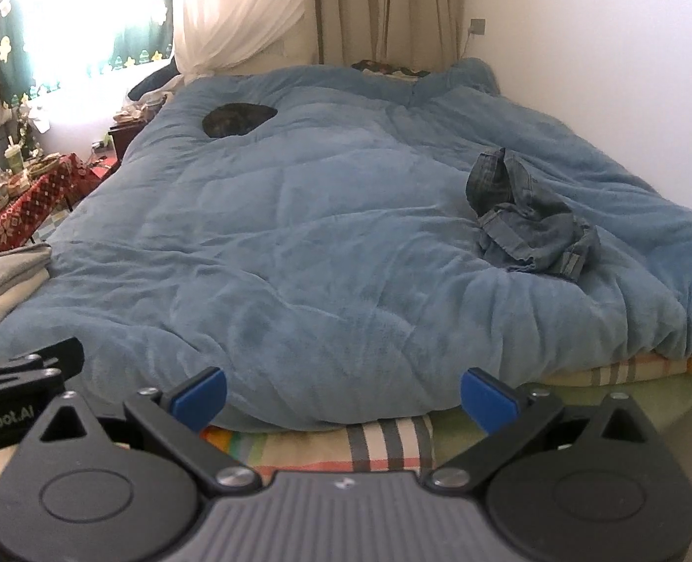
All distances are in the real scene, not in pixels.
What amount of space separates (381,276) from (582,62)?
1.087 meters

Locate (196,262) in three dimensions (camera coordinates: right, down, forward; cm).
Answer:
(-26.4, -3.3, 61.0)

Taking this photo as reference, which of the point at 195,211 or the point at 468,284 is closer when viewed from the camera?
the point at 468,284

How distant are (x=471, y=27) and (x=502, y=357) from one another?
1873 millimetres

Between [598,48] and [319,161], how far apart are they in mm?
963

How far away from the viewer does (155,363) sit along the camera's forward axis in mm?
408

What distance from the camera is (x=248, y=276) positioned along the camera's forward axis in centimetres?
54.2

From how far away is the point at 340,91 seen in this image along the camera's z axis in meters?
1.479

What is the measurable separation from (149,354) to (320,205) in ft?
1.333

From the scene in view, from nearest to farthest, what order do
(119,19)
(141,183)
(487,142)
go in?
1. (141,183)
2. (487,142)
3. (119,19)

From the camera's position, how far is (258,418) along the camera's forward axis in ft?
1.278

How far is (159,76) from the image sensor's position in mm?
1762

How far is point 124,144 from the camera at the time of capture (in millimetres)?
1823

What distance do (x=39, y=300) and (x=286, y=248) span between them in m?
0.448

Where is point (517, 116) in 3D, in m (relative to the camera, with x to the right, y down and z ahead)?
(0.589, -0.565, 1.076)

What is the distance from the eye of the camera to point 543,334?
1.378 feet

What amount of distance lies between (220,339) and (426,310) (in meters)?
0.260

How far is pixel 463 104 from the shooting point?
128.6 cm

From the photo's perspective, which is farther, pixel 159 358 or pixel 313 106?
pixel 313 106

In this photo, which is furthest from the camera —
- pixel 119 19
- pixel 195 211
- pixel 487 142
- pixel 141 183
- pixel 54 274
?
pixel 119 19

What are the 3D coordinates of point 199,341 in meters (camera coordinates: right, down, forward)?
(-0.186, 0.077, 0.436)

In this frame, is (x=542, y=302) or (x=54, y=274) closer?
(x=542, y=302)

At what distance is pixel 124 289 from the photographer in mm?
538
